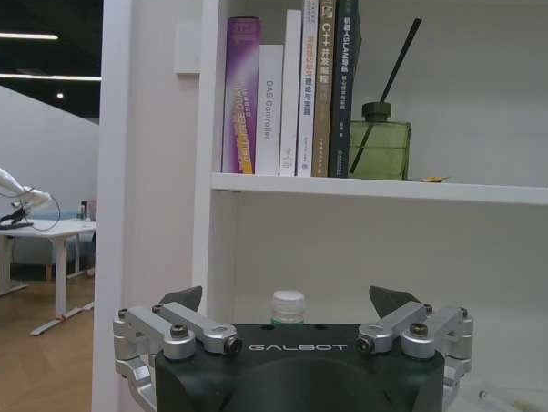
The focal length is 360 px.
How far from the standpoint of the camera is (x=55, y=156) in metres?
4.184

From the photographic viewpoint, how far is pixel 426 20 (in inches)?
24.44

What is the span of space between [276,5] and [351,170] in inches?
13.35

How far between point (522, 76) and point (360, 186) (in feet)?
1.444

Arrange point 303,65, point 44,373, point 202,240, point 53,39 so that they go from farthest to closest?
1. point 53,39
2. point 44,373
3. point 303,65
4. point 202,240

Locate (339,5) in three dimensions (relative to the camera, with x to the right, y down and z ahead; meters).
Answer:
(0.080, -0.246, 0.446)

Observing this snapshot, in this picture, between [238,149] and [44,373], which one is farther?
[44,373]

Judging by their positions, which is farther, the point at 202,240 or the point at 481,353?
the point at 481,353

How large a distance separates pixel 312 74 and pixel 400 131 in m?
0.151

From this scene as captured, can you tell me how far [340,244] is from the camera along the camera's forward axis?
25.13 inches

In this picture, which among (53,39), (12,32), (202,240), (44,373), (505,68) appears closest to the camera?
(202,240)

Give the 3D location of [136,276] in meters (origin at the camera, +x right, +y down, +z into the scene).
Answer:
(-0.256, 0.131, 0.660)

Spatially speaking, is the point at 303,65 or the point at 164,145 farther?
the point at 164,145

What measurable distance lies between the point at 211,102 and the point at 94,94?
610.5 centimetres

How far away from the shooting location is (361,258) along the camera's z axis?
2.094 feet

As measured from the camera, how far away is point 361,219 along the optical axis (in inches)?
25.06

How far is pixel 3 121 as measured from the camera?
352.3 centimetres

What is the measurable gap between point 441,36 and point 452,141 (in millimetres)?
180

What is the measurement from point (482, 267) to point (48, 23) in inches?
232.86

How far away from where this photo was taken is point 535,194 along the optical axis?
39.3 centimetres

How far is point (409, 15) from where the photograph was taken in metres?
0.621

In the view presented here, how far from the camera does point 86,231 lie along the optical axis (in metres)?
2.972

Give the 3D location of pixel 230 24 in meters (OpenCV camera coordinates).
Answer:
(-0.055, -0.229, 0.455)
